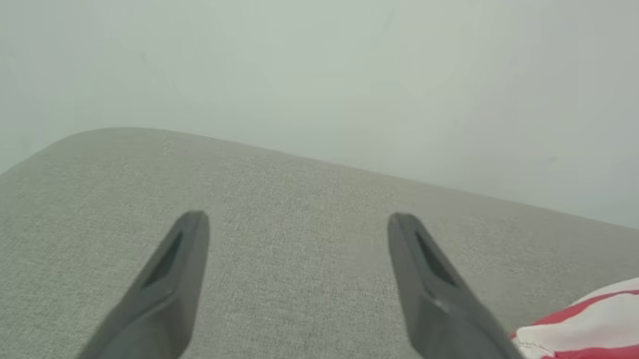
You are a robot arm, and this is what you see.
### Would you say point (x=122, y=94) lies more than 0.3 m from where the camera is?
[A] Yes [B] No
[A]

### Quick one: point (x=384, y=44) or point (x=273, y=202), which is farther out from the camera?
[A] point (x=384, y=44) [B] point (x=273, y=202)
[A]

### Quick one: depth of point (x=340, y=142)?
[A] 0.629 m [B] 0.408 m
[A]

### Has point (x=100, y=91) got more than 0.4 m of space between it and the camera?
[A] No [B] Yes
[B]

### How far from the camera would you say point (x=406, y=157) is?
[A] 1.237 m [B] 0.632 m
[B]

### Could you estimate how far point (x=298, y=327) is from the camera?
[A] 0.139 m [B] 0.251 m
[B]

### distance point (x=273, y=202) and point (x=340, y=142)
[A] 0.176 m [B] 0.459 m [C] 0.284 m
[C]

